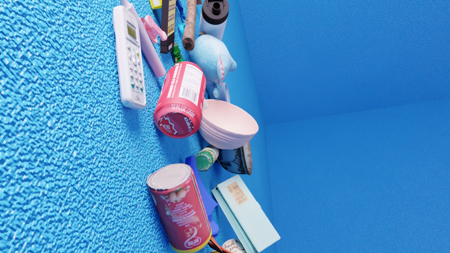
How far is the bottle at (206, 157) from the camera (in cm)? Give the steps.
Opposite edges: (206, 146), (206, 171)
Physical size parallel to the image plane ≈ 5.6 cm
Apparent size = 171 − 146 = 25 px
Focal length ≈ 320 px
Distance = focal length × physical size / apparent size = 320 × 5.6 / 25 = 71.7 cm
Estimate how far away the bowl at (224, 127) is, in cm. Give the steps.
Opposite edges: (198, 129), (258, 129)
Physical size parallel to the image plane ≈ 14.4 cm
Apparent size = 258 − 198 = 60 px
Distance = focal length × physical size / apparent size = 320 × 14.4 / 60 = 76.8 cm
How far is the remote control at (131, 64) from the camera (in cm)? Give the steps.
Opposite edges: (124, 7), (134, 108)
Physical size parallel to the image plane ≈ 13.5 cm
Apparent size = √((134 − 124)² + (108 − 7)²) = 101 px
Distance = focal length × physical size / apparent size = 320 × 13.5 / 101 = 42.8 cm
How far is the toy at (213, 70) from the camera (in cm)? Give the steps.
Opposite edges: (198, 37), (224, 86)
Physical size parallel to the image plane ≈ 14.2 cm
Apparent size = √((224 − 198)² + (86 − 37)²) = 55 px
Distance = focal length × physical size / apparent size = 320 × 14.2 / 55 = 82.6 cm
